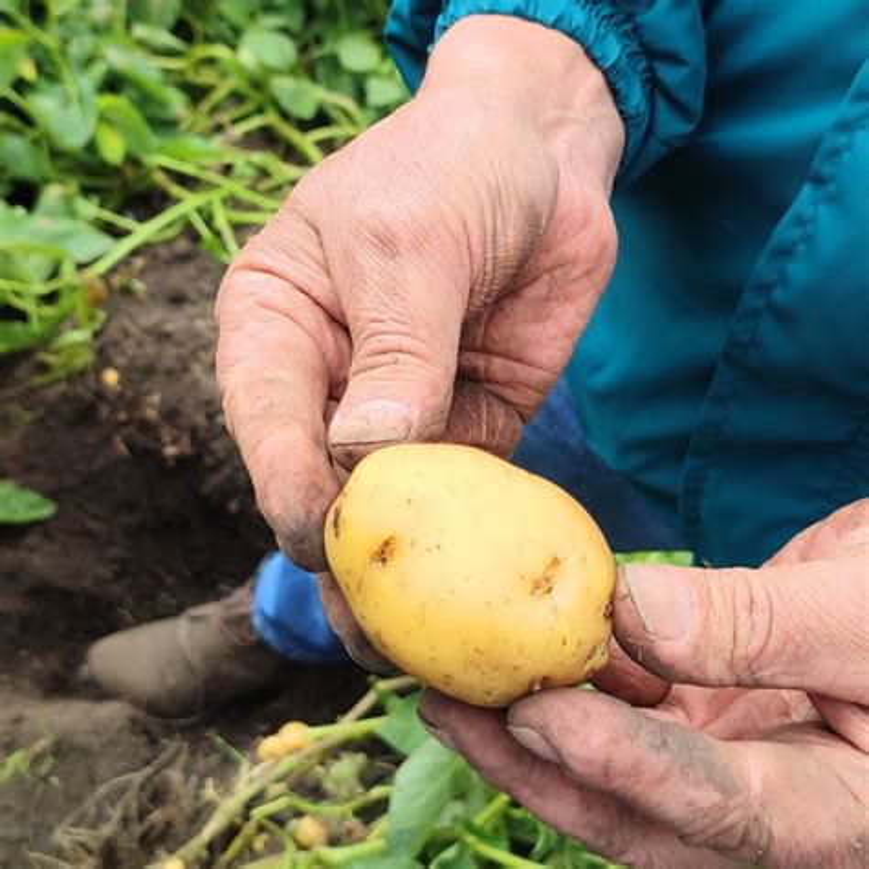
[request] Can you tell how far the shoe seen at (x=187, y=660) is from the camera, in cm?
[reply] Roughly 159cm.
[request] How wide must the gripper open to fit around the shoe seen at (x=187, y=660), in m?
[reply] About 0.09m.
